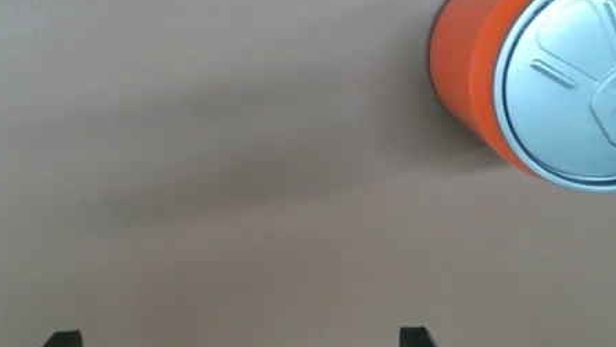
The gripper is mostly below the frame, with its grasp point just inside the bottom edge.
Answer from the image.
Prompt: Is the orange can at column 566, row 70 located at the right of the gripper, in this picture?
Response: yep

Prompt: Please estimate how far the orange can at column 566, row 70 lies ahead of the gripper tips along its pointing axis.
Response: ~0.216 metres

